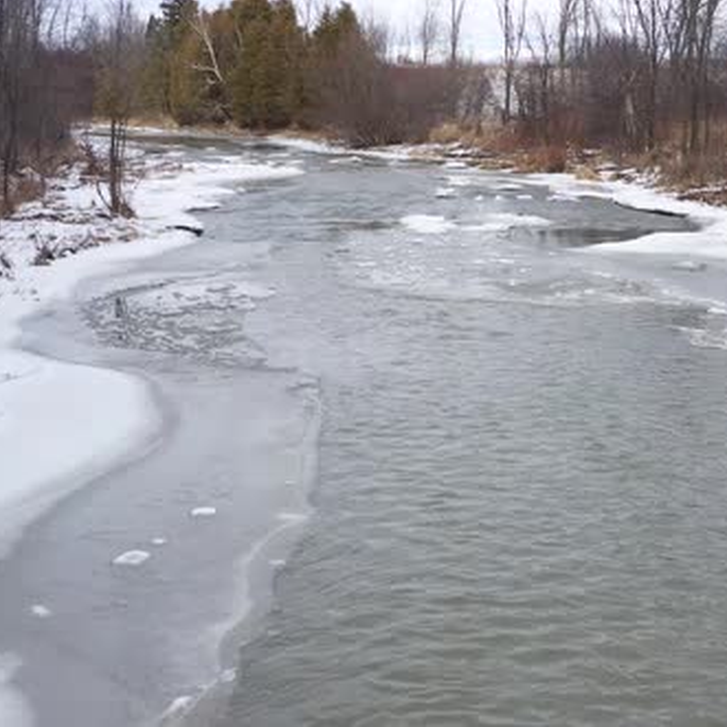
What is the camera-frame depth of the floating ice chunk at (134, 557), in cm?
632.4
